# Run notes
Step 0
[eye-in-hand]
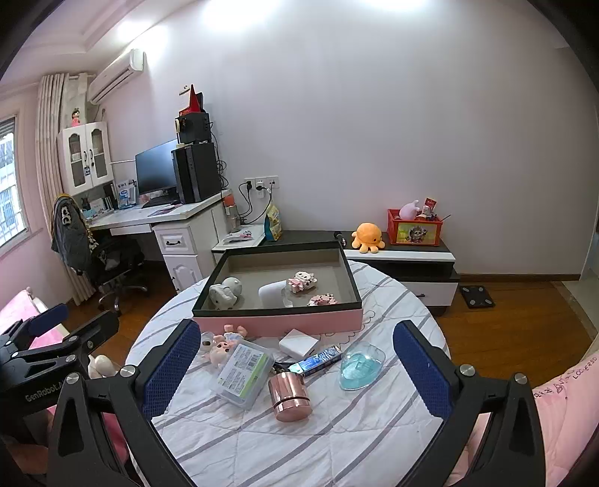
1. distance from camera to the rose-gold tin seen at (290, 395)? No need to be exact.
0.2 meters.
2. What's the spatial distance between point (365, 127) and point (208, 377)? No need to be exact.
1.5 meters.
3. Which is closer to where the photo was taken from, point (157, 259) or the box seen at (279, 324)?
The box seen at (279, 324).
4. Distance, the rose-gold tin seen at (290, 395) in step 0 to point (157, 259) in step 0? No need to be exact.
2.4 meters.
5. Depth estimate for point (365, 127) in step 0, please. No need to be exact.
1.2 meters.
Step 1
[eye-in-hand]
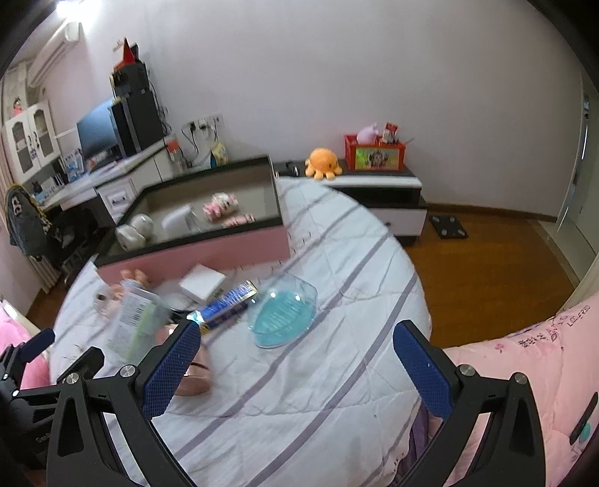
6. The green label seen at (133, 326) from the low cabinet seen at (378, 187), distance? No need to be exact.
1.2 meters.
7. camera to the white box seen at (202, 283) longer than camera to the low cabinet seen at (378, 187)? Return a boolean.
False
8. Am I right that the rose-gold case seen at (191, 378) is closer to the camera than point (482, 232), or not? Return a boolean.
True
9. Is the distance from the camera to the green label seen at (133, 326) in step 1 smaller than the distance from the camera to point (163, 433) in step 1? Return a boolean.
False
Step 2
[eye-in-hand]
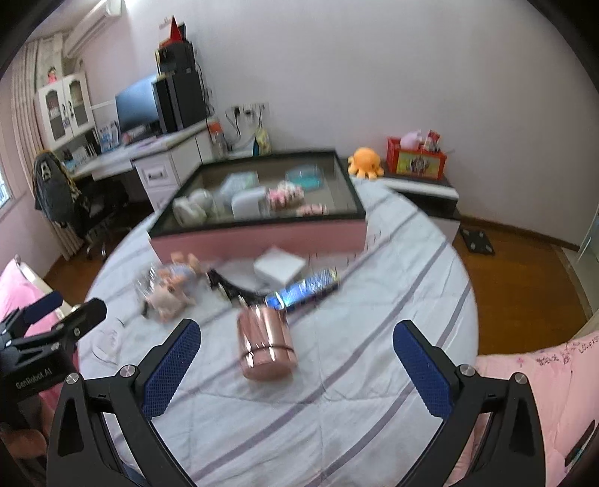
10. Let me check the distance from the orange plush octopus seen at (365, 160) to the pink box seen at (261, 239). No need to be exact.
1.0 meters.
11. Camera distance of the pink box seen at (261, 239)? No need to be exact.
0.3 meters.
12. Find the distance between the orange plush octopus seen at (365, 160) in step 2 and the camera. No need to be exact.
1.1 meters.
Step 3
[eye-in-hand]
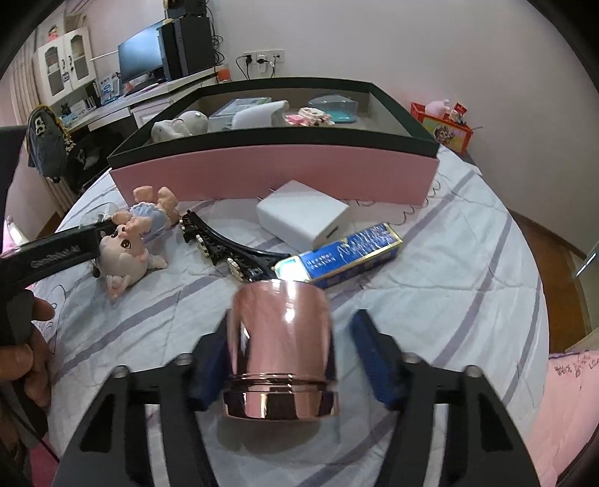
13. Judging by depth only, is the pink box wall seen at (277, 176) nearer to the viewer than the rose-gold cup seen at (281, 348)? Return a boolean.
False
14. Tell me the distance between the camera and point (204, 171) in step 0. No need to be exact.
1.3 meters.
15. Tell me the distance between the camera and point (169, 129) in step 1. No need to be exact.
1.2 meters.
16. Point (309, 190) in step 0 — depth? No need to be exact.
1.5 meters.
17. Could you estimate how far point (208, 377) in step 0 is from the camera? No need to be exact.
0.3 meters.
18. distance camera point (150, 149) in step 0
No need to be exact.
1.4 meters.
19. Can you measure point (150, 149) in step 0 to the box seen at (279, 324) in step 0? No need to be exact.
1.8 meters.
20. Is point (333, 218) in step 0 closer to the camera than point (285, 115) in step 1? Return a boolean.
False
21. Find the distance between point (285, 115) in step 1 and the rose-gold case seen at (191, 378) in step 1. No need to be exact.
1.4 meters.
